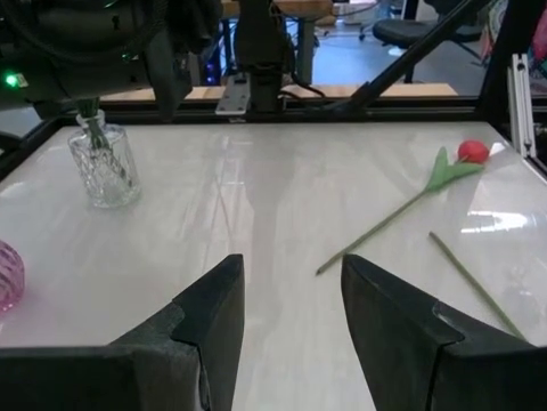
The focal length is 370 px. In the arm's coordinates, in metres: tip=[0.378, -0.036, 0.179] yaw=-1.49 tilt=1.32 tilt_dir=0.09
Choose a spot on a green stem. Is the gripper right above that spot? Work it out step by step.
Green stem: pixel (449, 255)
Spot straight below the gripper: below the image
Offset right in the image ≈ 0.173 m
Offset up in the image ≈ 0.195 m
Image right, in the arm's axes = (cos(yaw), sin(yaw)) = (cos(-1.49), sin(-1.49)) = (0.081, -0.997)
Image up, in the arm's axes = (-sin(yaw), cos(yaw)) = (0.997, 0.081)
Move = offset right × image right + offset up × image up = 0.173 × (0.081, -0.997) + 0.195 × (0.997, 0.081) = (0.208, -0.157) m
New position = tip + move = (0.378, -0.036) + (0.208, -0.157) = (0.586, -0.193) m
Length of the move = √(0.208² + (-0.157)²) = 0.261 m
Lined up (within 0.02 m)? 0.261 ≥ 0.02, so no
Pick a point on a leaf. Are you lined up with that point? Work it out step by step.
Leaf: pixel (446, 172)
Spot straight below the gripper: below the image
Offset right in the image ≈ 0.223 m
Offset up in the image ≈ 0.332 m
Image right, in the arm's axes = (cos(yaw), sin(yaw)) = (cos(-1.49), sin(-1.49)) = (0.081, -0.997)
Image up, in the arm's axes = (-sin(yaw), cos(yaw)) = (0.997, 0.081)
Move = offset right × image right + offset up × image up = 0.223 × (0.081, -0.997) + 0.332 × (0.997, 0.081) = (0.349, -0.195) m
New position = tip + move = (0.378, -0.036) + (0.349, -0.195) = (0.727, -0.231) m
Length of the move = √(0.349² + (-0.195)²) = 0.400 m
Lined up (within 0.02 m)? 0.400 ≥ 0.02, so no
